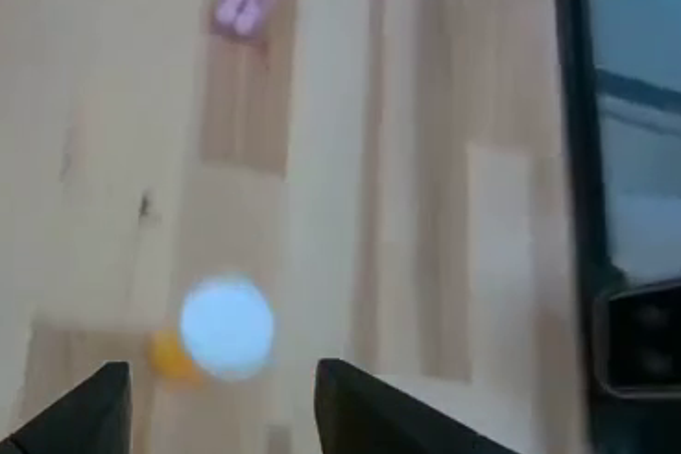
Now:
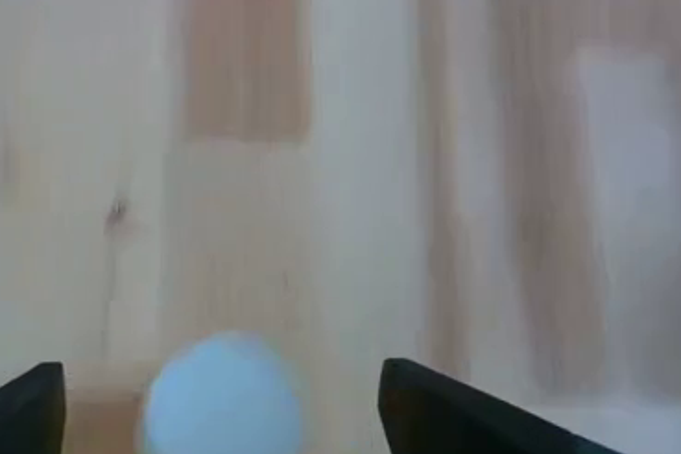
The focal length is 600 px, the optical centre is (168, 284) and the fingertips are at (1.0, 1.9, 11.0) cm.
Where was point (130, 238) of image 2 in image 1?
[151, 228]
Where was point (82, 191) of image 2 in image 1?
[120, 189]
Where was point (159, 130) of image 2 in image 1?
[180, 153]
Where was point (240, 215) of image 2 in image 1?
[231, 221]
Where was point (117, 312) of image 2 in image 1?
[137, 280]
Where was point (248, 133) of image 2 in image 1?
[243, 162]
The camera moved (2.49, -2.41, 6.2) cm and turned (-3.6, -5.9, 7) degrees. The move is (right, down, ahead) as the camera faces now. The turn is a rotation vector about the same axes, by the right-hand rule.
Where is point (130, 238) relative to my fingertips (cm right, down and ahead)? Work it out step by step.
In image 1: (151, 228)
Lens distortion: small
Without the rotation = (151, 228) rotated by (3.6, 5.9, -7) degrees = (204, 188)
Parallax in x = 204 - 130 = 74 px
Pixels from centre = 204 - 168 = 36 px
Depth = (focal length × move right - pixels from centre × move ahead) / parallax = (600 × 2.49 - 36 × 6.2) / 74 = (1494 - 223.2) / 74 = 1270.8 / 74 = 17.2 cm
Right of the camera = (x - centre x) × depth / focal length = (130 - 168) × 17.2 / 600 = -1.1 cm
Down from the camera = (y - centre y) × depth / focal length = (238 - 284) × 17.2 / 600 = -1.3 cm
From the fingertips = (right, down, depth) - fingertips = (-1.1, -1.3, 17.2) - (1.0, 1.9, 11.0) = (-2.1, -3.2, 6.2) cm
Would the fingertips close on that exact spot? no
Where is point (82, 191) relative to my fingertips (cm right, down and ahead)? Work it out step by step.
In image 1: (120, 189)
Lens distortion: small
Without the rotation = (120, 189) rotated by (3.6, 5.9, -7) degrees = (168, 153)
Parallax in x = 168 - 82 = 86 px
Pixels from centre = 168 - 168 = 0 px
Depth = (focal length × move right - pixels from centre × move ahead) / parallax = (600 × 2.49 - 0 × 6.2) / 86 = (1494 - 0) / 86 = 1494 / 86 = 17.4 cm
Right of the camera = (x - centre x) × depth / focal length = (82 - 168) × 17.4 / 600 = -2.5 cm
Down from the camera = (y - centre y) × depth / focal length = (191 - 284) × 17.4 / 600 = -2.7 cm
From the fingertips = (right, down, depth) - fingertips = (-2.5, -2.7, 17.4) - (1.0, 1.9, 11.0) = (-3.5, -4.6, 6.4) cm
Would the fingertips close on that exact spot? no
